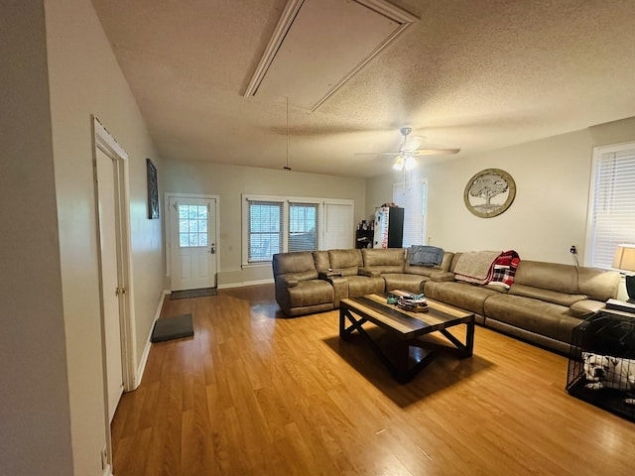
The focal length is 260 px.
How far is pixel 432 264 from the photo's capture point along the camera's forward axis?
4902 millimetres

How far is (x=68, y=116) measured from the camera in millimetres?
1088

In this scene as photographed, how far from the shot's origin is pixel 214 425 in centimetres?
180

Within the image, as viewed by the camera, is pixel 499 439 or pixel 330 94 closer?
pixel 499 439

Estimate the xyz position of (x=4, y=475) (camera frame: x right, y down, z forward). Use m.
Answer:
(-1.10, 0.84, 0.90)

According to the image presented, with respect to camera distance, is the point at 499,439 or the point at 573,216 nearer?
the point at 499,439

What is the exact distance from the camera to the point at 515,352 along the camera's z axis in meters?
2.83

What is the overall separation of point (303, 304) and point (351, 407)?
197 cm

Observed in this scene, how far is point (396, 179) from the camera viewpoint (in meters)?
6.02

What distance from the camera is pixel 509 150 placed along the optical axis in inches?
157

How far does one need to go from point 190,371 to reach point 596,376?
11.8 ft

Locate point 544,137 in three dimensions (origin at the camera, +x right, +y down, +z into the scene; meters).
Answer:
(3.19, -1.42, 3.59)

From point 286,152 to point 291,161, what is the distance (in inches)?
26.7

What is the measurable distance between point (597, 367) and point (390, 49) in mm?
3053

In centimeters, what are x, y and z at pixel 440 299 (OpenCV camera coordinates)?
(195, 99, 407)

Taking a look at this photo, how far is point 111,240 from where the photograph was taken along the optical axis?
1.93 m

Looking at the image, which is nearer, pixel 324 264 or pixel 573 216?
pixel 573 216

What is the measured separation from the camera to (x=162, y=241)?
4832 mm

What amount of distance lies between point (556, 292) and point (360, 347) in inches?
105

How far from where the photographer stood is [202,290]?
528 cm

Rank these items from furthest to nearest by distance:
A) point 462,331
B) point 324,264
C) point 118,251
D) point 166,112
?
point 324,264 > point 462,331 > point 166,112 > point 118,251

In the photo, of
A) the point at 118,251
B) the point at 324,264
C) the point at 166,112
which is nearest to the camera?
the point at 118,251

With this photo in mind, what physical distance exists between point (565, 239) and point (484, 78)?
2782 mm
